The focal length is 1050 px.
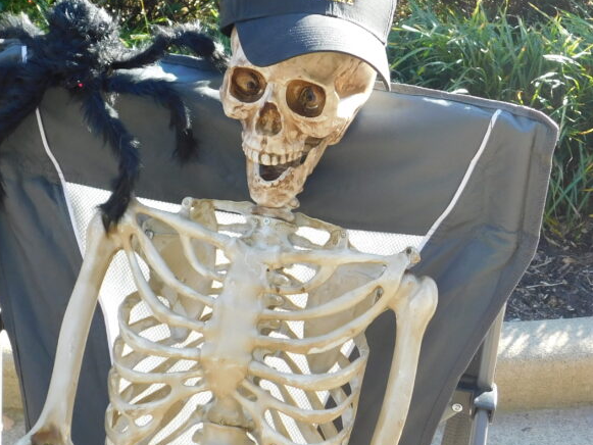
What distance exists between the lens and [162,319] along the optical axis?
1802 millimetres

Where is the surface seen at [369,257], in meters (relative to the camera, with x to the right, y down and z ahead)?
(0.12, 0.06, 1.75)

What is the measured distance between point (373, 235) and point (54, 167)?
64 cm

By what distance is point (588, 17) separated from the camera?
4752mm

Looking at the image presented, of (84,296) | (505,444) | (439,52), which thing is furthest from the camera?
(439,52)

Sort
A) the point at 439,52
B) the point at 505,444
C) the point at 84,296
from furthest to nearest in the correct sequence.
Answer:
1. the point at 439,52
2. the point at 505,444
3. the point at 84,296

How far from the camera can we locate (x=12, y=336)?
2126 millimetres

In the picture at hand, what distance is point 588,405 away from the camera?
3.42m

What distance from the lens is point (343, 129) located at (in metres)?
1.86

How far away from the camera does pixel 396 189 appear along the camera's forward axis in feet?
6.50

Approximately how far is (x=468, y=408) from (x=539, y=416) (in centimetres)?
146

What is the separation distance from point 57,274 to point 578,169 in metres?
2.37

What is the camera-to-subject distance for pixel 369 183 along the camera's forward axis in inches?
78.3

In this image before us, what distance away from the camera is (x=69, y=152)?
2073 millimetres

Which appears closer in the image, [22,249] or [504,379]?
[22,249]

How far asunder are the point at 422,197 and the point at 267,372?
0.46m

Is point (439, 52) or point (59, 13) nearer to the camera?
point (59, 13)

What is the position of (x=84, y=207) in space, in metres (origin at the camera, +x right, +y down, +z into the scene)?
(-0.42, -0.03, 2.08)

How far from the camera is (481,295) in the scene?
1944 mm

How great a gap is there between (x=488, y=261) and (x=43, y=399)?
927 mm

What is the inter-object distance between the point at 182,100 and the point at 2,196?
1.38 ft

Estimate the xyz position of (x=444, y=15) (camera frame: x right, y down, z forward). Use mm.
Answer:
(669, -934, 4721)

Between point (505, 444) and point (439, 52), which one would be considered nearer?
point (505, 444)
